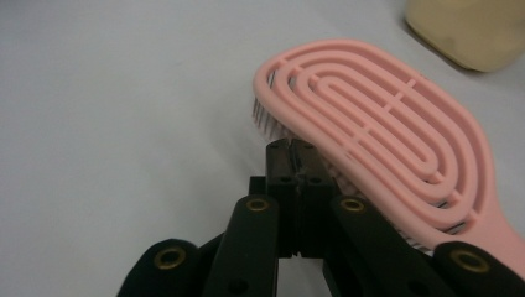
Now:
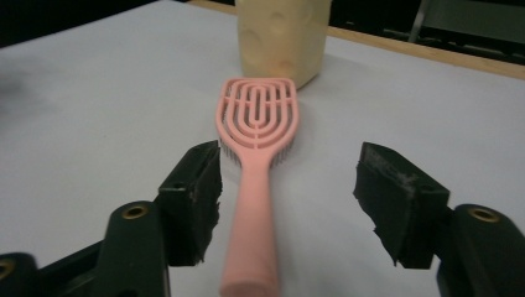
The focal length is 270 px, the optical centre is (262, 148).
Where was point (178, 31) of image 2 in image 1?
out of view
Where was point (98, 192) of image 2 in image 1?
[163, 179]
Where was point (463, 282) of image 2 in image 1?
on the gripper
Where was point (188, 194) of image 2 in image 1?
on the gripper
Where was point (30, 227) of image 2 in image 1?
[41, 220]
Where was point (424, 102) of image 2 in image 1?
out of view
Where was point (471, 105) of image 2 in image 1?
out of view
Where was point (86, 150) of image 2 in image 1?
[144, 80]
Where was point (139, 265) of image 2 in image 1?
on the gripper
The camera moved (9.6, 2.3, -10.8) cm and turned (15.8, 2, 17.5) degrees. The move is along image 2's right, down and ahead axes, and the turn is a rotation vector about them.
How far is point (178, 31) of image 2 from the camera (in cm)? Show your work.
In image 1: out of view, so can't triangulate
Depth ≈ 47.5 cm
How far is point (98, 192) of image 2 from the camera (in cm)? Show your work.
In image 1: (163, 179)
Lens distortion: small
With the camera's turn undone = (163, 179) rotated by (-15.8, -2, -17.5) degrees = (170, 293)
Shift in y = 293 - 192 = 101 px
Pixels from centre = 293 - 148 = 145 px
Depth = (focal length · move down - pixels from centre · move ahead) / shift = (270 · 2.3 - 145 · (-10.8)) / 101 = (621 - (-1566)) / 101 = 2187 / 101 = 21.7 cm
